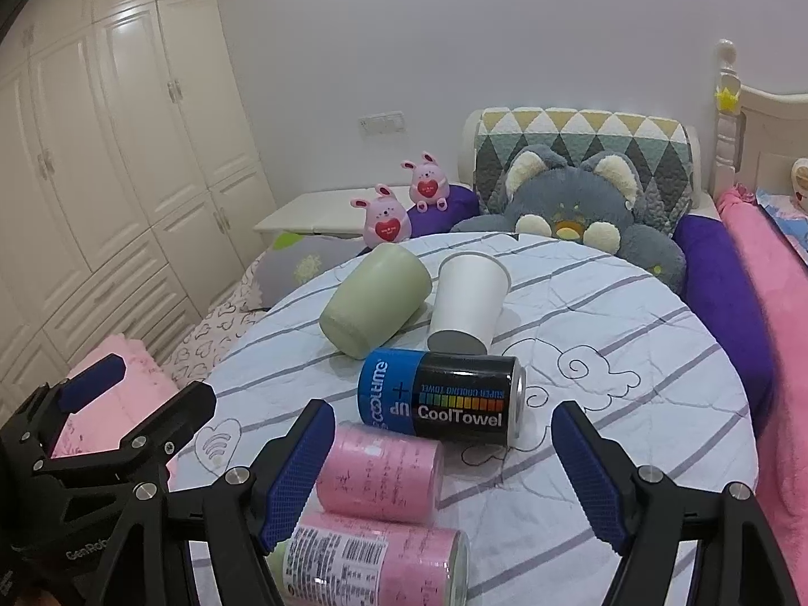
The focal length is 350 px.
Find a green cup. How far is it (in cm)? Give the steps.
Position in the image: (383, 292)
Edges: (335, 345), (416, 255)
Size in pixels = √((416 - 335)² + (345 - 255)²) = 121 px
Real size ≈ 11.7 cm
Depth = focal length · real size / size in pixels = 350 · 11.7 / 121 = 33.8 cm
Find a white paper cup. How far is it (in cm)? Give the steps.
Position in the image: (474, 282)
Edges: (435, 298), (500, 309)
Size in pixels = √((500 - 435)² + (309 - 298)²) = 66 px
Real size ≈ 5.7 cm
Depth = focal length · real size / size in pixels = 350 · 5.7 / 66 = 30.2 cm
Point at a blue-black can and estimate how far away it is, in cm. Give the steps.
Position in the image: (440, 396)
Edges: (358, 387), (523, 402)
Size in pixels = √((523 - 358)² + (402 - 387)²) = 166 px
Real size ≈ 11.2 cm
Depth = focal length · real size / size in pixels = 350 · 11.2 / 166 = 23.6 cm
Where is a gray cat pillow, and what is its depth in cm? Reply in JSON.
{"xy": [593, 203], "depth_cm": 76.6}
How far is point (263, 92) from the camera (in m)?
1.39
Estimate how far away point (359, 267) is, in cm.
33.9
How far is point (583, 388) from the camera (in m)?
0.26
